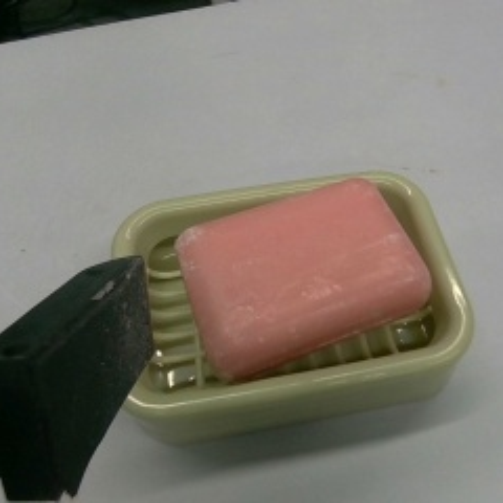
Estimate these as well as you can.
the pink soap bar real-world length - 3 in
the pink soap bar est. width - 2 in
